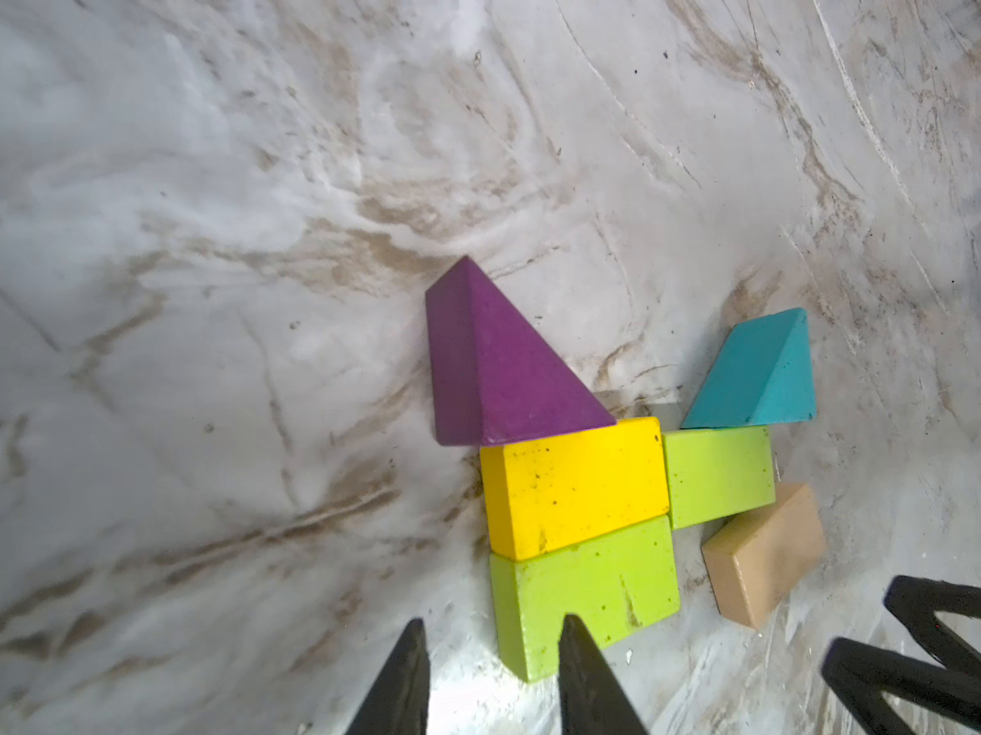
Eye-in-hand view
Relative to my fingers, the tan block at [769, 547] is on my right.
To aim the arm at the purple triangle at [506, 390], jog it 0 in right and 2 in up.
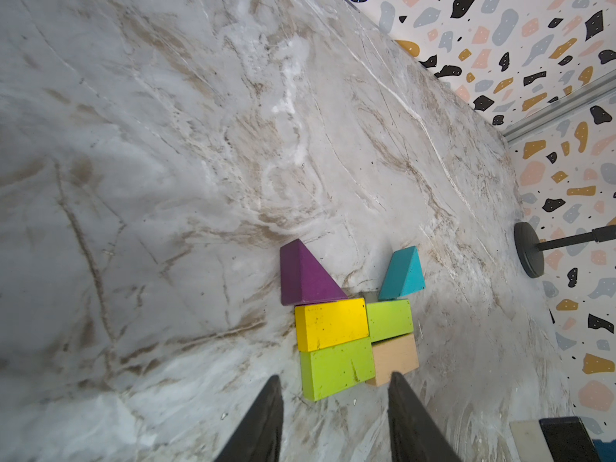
Relative to my fingers, the tan block at [394, 353] is on my right.
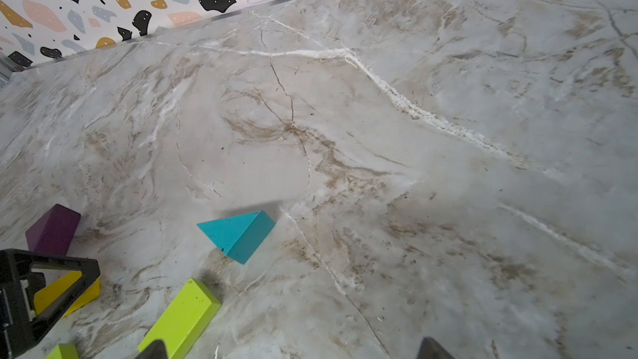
Relative to my fingers, the magenta block at [50, 235] is on my left.
